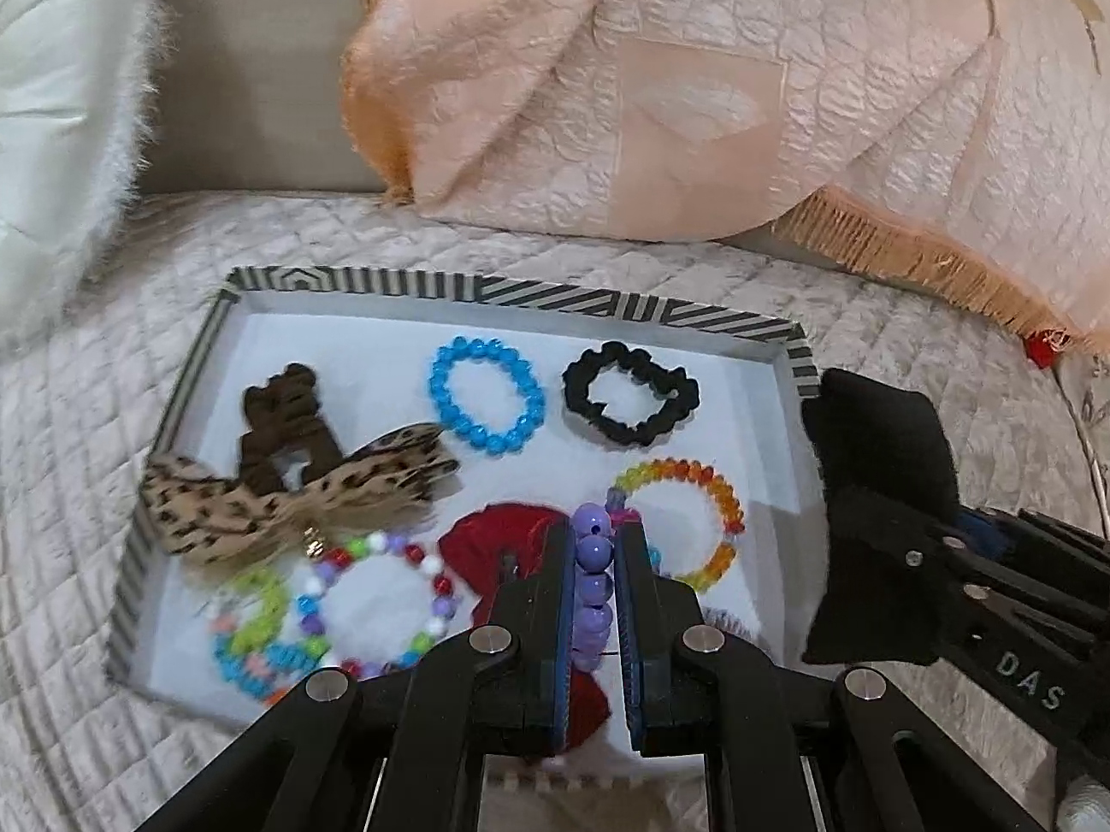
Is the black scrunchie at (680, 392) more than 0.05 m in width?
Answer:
yes
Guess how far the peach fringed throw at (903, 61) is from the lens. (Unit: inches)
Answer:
8.8 in
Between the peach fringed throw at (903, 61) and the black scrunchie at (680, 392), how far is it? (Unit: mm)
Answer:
253 mm
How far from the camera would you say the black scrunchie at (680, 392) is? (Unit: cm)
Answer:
27.2 cm
